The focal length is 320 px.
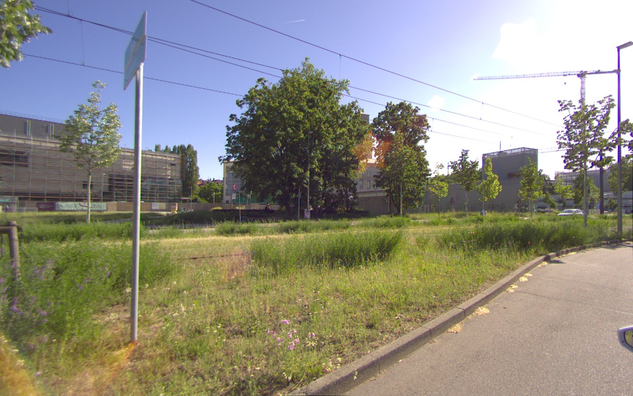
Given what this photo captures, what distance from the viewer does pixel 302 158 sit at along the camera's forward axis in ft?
128

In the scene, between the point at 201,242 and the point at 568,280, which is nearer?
the point at 568,280

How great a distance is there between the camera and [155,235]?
41.2 ft

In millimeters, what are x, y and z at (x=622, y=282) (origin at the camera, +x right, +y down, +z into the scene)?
(5813, 1508, 6220)

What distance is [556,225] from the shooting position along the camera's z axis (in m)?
12.1

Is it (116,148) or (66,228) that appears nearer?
(66,228)

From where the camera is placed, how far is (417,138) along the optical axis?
43.6m

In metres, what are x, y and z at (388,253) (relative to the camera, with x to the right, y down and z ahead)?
(1.66, 1.23, 7.80)

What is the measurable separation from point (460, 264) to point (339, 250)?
8.55 feet

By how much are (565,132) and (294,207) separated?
926 inches

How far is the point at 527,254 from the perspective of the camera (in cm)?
874

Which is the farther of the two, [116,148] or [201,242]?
[116,148]

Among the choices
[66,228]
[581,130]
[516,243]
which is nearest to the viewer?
[516,243]

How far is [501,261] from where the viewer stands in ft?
24.6

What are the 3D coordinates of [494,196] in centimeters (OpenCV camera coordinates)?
(3365, -78, 6242)

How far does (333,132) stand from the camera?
38.3 m

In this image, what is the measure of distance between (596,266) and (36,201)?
9888 centimetres

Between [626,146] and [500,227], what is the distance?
11.8m

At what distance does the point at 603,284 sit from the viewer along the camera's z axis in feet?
20.0

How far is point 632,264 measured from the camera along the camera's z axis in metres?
7.99

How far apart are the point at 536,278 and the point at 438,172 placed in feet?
137

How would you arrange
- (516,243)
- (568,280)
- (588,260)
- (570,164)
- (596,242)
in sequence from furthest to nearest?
(570,164)
(596,242)
(516,243)
(588,260)
(568,280)

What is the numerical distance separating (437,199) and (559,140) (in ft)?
146
